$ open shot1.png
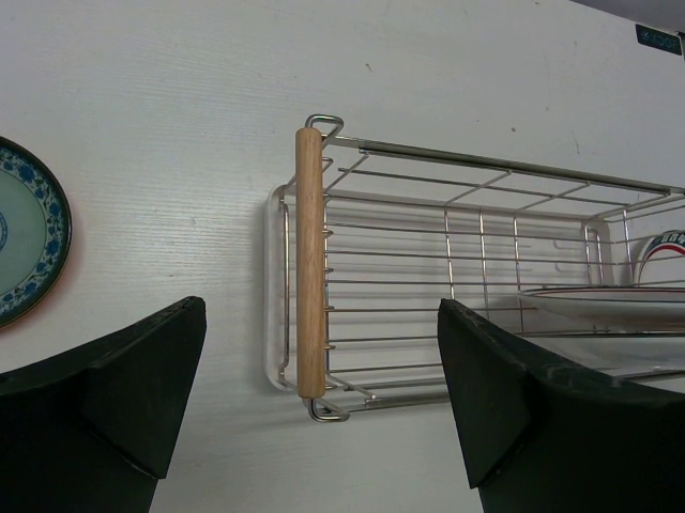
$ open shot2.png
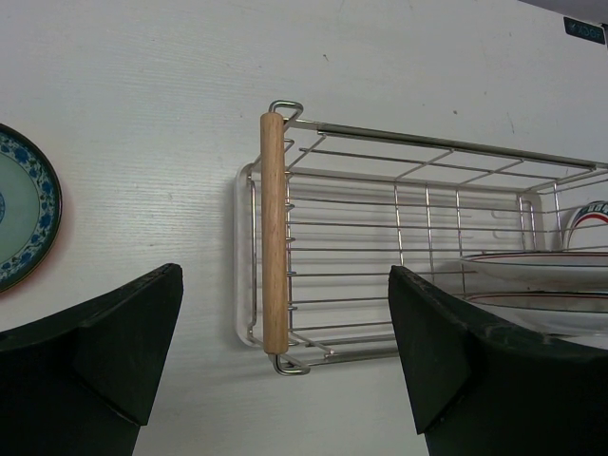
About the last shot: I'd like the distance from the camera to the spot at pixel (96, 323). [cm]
8.7
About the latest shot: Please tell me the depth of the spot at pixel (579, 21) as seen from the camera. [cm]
66.5
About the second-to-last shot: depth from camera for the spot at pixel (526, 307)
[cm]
48.0
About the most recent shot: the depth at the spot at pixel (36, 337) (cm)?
7.5
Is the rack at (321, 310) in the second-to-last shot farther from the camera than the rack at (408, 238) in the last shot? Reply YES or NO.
NO
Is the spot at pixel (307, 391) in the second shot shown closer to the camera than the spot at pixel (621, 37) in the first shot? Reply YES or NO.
YES
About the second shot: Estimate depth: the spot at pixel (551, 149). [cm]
59.0
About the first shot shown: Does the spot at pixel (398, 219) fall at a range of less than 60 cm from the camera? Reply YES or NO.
YES
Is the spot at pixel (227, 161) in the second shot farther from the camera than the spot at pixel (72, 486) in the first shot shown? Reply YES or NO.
YES
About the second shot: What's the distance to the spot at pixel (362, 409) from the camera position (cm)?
41.6
